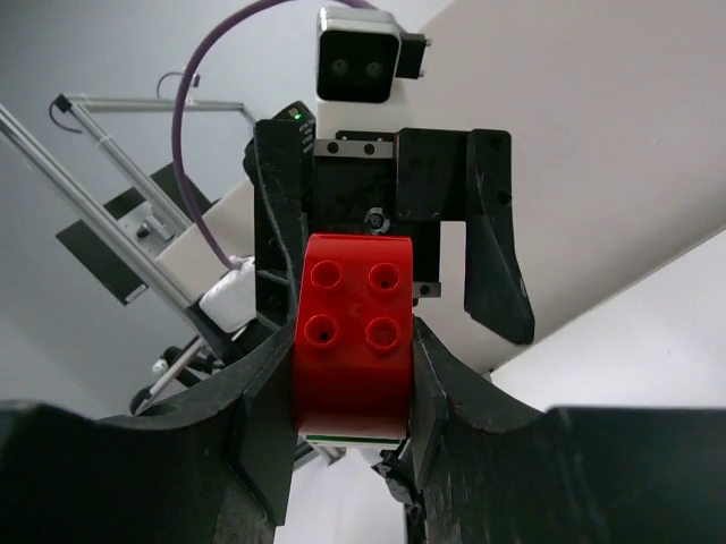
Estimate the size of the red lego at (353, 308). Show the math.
Actual size ≈ 5.7 cm
Edge pixels: (350, 436), (355, 236)
Size in the image = √((355 - 350)² + (436 - 236)²) = 200 px
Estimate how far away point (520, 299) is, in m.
0.19
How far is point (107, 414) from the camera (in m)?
2.54
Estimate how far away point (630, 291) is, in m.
0.75
